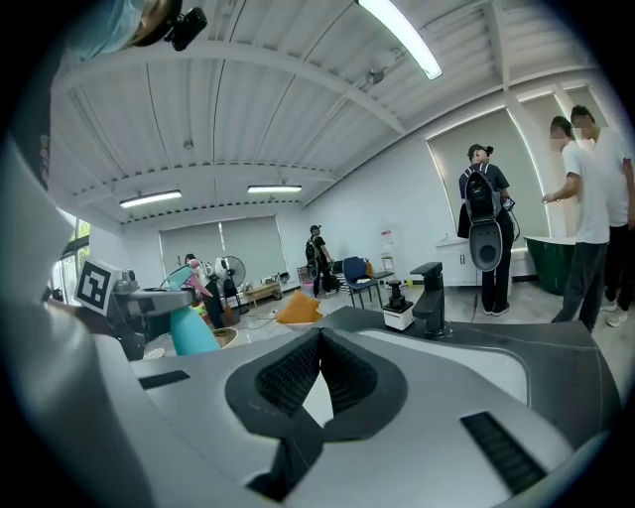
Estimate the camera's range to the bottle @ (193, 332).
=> Approximately 0.18 metres.
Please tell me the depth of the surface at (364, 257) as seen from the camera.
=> Approximately 3.52 metres.
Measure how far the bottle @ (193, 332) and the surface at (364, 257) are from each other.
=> Approximately 3.57 metres.
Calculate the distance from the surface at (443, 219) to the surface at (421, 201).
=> Approximately 0.49 metres.
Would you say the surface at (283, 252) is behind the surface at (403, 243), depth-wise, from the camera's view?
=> Yes.
